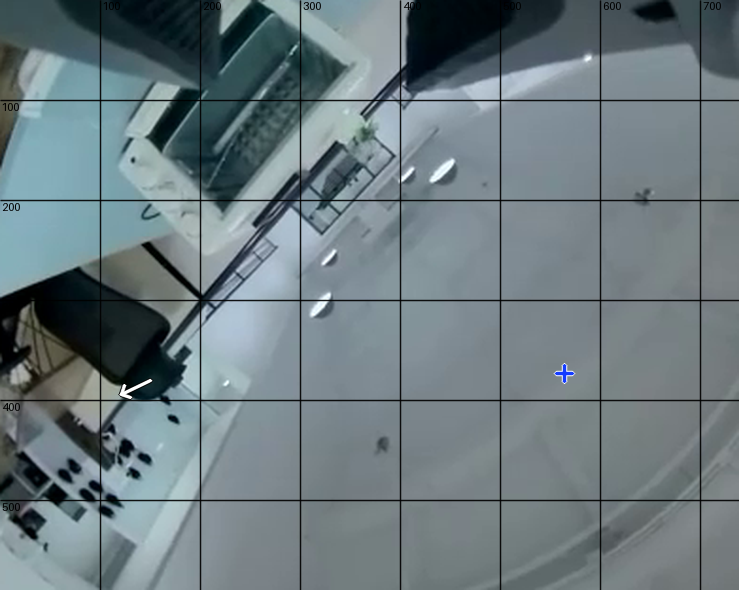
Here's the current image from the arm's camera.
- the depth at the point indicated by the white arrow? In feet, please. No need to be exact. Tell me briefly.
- Depth: 5 feet.
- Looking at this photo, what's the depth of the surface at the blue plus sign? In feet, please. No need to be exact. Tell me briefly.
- Depth: 8 feet.
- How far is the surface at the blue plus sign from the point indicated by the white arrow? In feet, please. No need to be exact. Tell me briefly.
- Approximately 11 feet.
